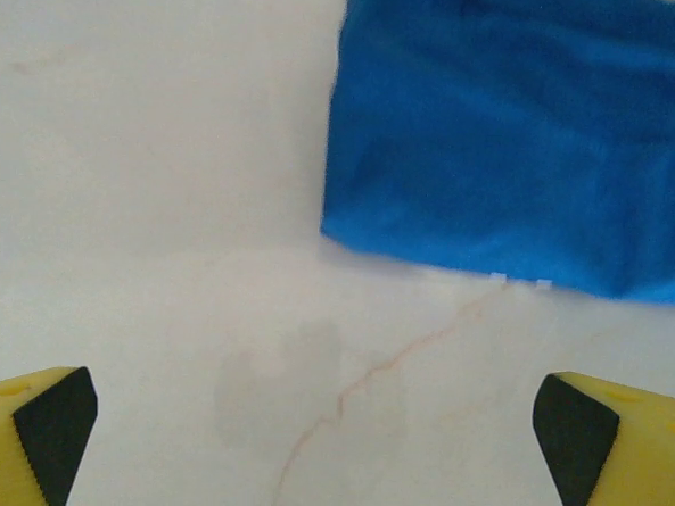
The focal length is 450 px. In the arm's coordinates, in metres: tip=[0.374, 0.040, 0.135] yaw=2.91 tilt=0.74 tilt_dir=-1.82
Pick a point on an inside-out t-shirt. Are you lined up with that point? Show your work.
Inside-out t-shirt: at (494, 152)
Going straight down, the gripper lands at: (309, 373)
Offset right in the image ≈ 0.077 m
Offset up in the image ≈ 0.090 m
Image right, in the arm's axes = (cos(yaw), sin(yaw)) = (cos(2.91), sin(2.91)) = (-0.973, 0.230)
Image up, in the arm's axes = (-sin(yaw), cos(yaw)) = (-0.230, -0.973)
Move = offset right × image right + offset up × image up = 0.077 × (-0.973, 0.230) + 0.090 × (-0.230, -0.973) = (-0.096, -0.070) m
Target = tip + move = (0.374, 0.040) + (-0.096, -0.070) = (0.278, -0.030) m
Length of the move = √((-0.096)² + (-0.070)²) = 0.119 m
Lined up (within 0.02 m)? 0.119 ≥ 0.02, so no
